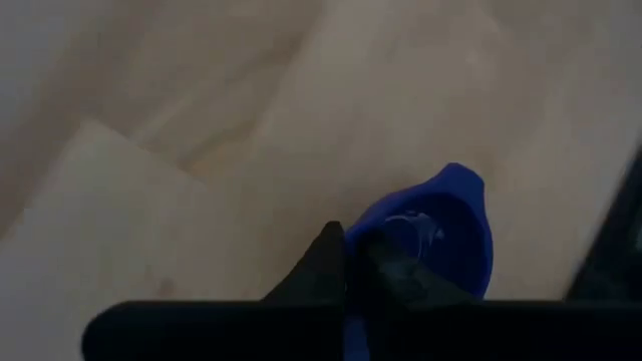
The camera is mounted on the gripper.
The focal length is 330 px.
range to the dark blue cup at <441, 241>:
12 cm
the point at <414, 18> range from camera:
12 cm
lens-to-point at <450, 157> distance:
13 cm
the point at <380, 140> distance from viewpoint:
12 cm
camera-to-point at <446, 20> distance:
13 cm
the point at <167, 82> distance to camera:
11 cm
